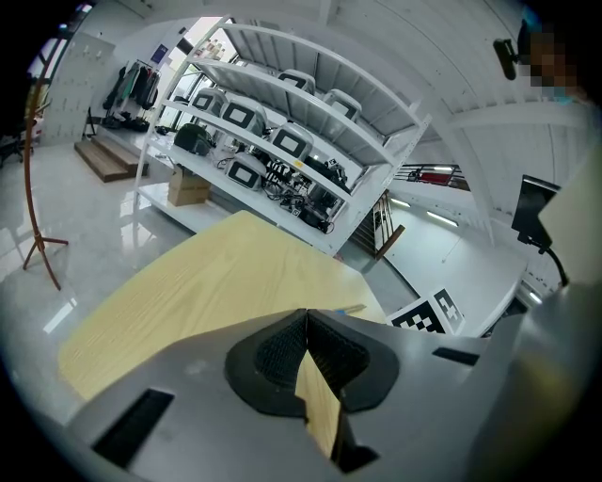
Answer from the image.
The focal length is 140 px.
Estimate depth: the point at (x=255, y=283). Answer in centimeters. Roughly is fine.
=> It's roughly 26cm from the lens.
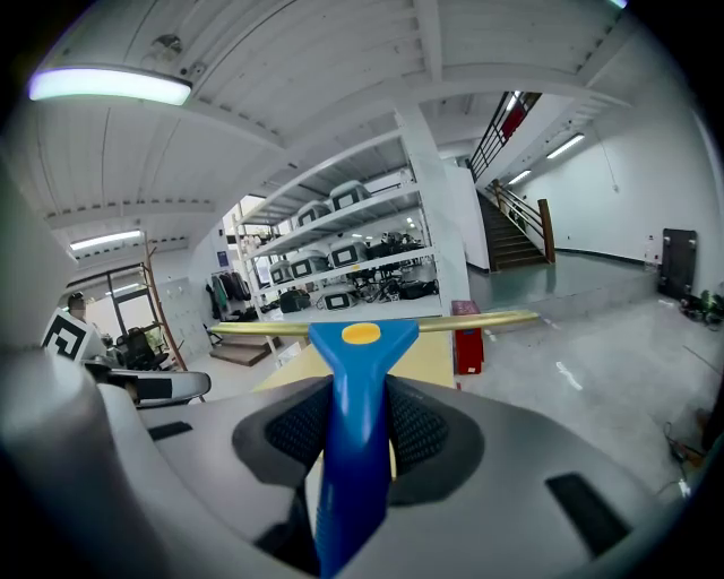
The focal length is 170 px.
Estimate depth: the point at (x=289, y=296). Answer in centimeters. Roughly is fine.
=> It's roughly 193cm from the lens.
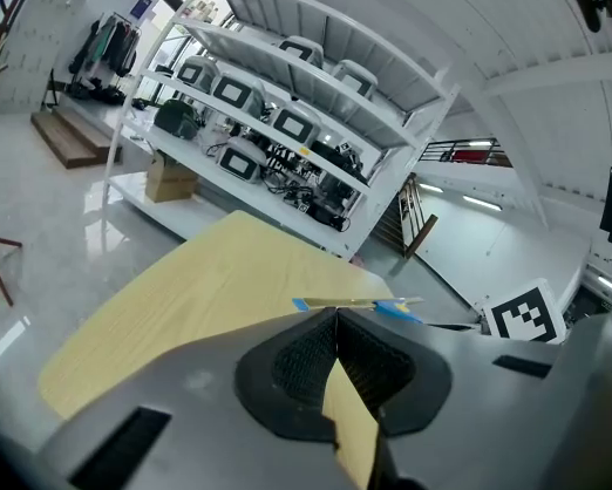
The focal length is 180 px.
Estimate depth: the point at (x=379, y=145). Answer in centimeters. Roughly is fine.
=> It's roughly 133cm from the lens.
